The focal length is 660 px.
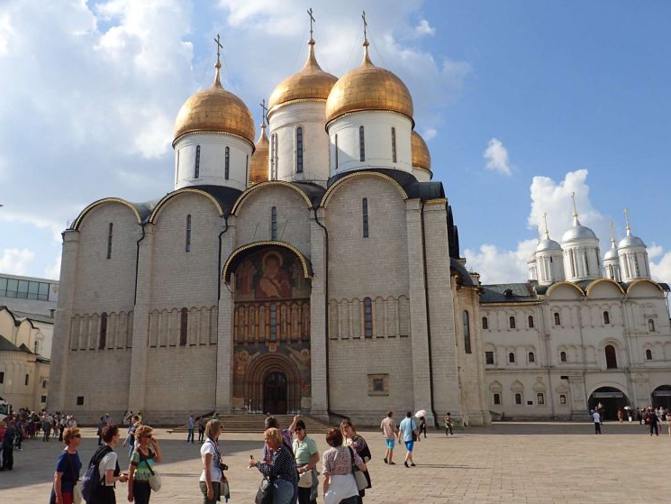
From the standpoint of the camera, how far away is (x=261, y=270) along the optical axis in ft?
102

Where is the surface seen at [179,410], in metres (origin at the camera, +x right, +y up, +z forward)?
(-7.33, -7.44, 30.86)

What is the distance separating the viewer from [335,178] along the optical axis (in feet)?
110

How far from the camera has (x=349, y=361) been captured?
29498 millimetres

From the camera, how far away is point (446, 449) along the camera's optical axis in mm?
19389

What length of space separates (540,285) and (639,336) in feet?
32.0

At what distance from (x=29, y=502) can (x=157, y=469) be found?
184 inches

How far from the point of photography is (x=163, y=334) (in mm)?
31795

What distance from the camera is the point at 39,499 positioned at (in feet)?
33.3

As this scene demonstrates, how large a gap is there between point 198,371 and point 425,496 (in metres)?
22.1

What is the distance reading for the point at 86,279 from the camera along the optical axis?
33884 millimetres

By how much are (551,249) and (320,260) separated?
35.6 meters

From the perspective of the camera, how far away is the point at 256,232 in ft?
105

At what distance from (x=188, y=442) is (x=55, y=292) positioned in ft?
175

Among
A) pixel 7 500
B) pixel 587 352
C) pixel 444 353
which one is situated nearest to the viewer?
pixel 7 500

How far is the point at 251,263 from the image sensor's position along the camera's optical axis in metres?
31.3

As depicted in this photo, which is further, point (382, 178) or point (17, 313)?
point (17, 313)

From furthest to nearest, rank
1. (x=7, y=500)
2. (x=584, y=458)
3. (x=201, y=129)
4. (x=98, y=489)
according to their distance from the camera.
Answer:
(x=201, y=129) > (x=584, y=458) > (x=7, y=500) > (x=98, y=489)

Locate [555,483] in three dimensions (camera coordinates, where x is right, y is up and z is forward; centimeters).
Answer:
(378, -399, 1184)

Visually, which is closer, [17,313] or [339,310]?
[339,310]

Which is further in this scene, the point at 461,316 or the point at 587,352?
the point at 587,352

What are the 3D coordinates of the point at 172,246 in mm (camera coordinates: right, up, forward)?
(-8238, 273, 32821)

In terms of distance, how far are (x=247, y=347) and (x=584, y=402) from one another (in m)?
28.3
